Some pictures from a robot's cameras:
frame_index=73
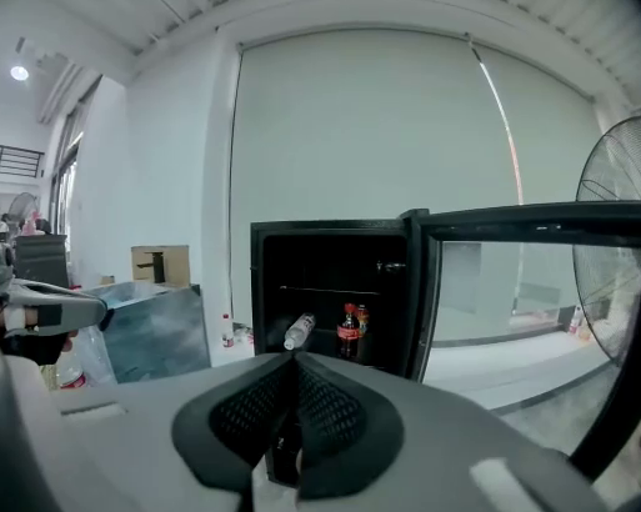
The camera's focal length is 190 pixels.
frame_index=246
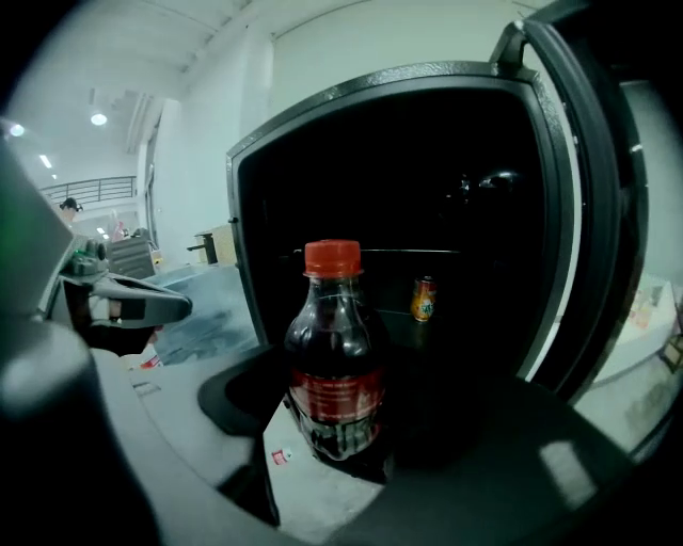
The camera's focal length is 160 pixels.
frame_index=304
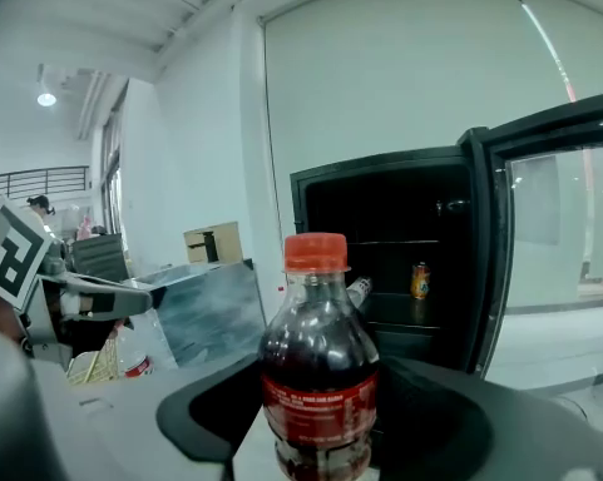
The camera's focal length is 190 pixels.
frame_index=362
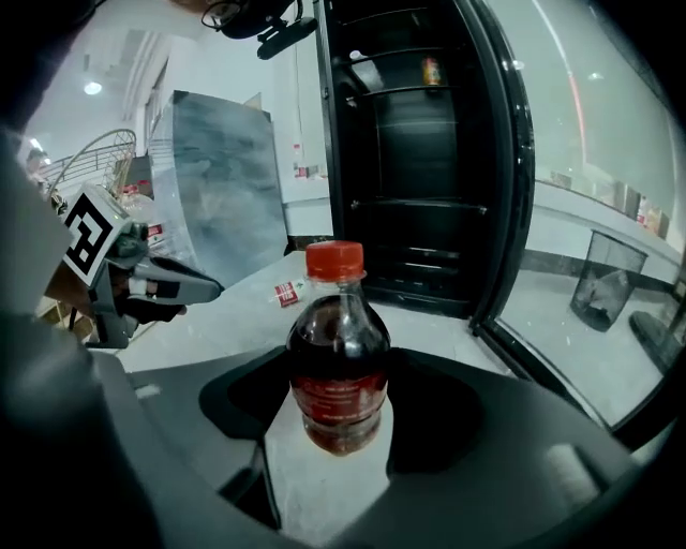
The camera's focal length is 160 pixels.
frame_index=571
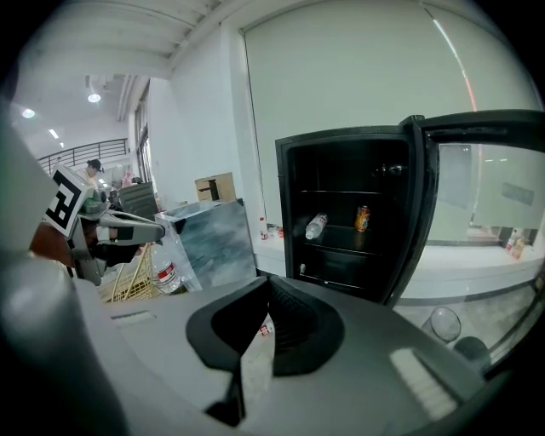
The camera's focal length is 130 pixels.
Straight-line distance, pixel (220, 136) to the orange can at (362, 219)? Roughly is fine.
1.08 m

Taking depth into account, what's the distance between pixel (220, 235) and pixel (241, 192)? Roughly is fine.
0.35 m

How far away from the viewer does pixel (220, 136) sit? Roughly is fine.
0.88 m

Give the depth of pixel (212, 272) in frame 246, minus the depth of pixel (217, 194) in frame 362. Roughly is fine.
0.08 m

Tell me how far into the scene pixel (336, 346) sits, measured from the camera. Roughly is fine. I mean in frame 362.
0.07 m

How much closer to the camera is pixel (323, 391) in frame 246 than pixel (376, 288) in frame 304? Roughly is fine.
0.54 m

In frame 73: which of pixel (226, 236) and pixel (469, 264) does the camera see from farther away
Pixel (226, 236)

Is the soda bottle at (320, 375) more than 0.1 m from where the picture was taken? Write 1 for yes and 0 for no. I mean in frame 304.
0

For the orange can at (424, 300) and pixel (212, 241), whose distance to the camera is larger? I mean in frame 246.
Pixel (212, 241)

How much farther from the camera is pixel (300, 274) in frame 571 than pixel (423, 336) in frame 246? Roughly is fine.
0.21 m

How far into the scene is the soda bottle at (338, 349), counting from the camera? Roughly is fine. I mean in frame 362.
0.07 m

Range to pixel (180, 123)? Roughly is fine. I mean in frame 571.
1.10 m

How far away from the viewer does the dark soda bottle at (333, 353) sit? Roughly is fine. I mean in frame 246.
0.07 m

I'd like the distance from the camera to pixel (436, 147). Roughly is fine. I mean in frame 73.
0.85 m

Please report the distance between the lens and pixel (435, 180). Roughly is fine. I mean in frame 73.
0.86 m

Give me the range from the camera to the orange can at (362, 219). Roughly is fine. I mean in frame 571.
0.49 m

